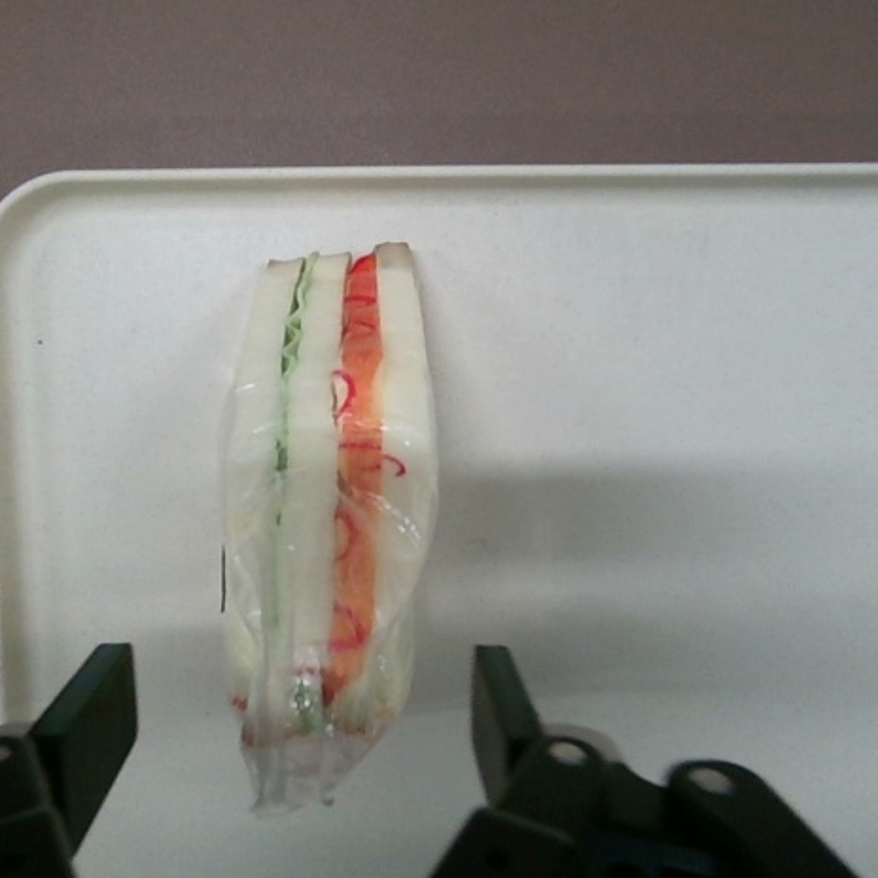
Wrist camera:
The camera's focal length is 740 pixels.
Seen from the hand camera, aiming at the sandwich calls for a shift up.
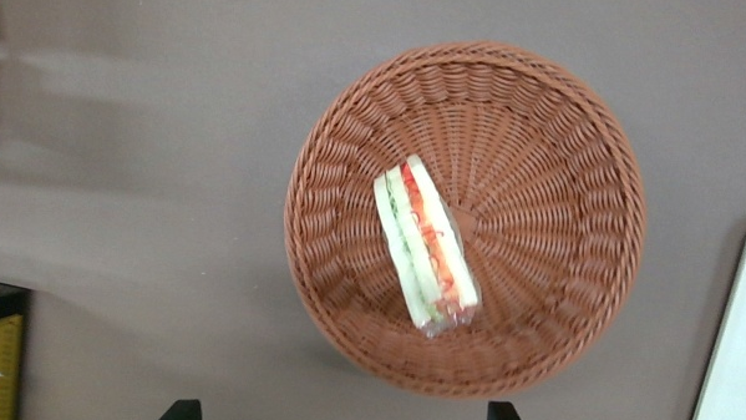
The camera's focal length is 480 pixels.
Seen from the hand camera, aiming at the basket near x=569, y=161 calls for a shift up.
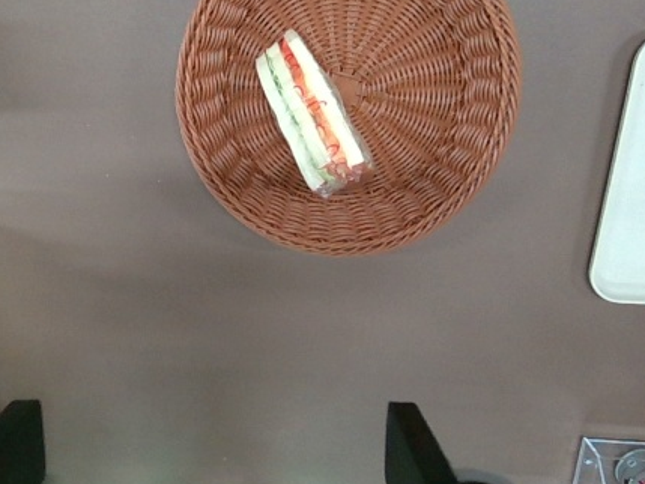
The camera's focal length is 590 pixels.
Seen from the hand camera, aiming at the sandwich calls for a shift up.
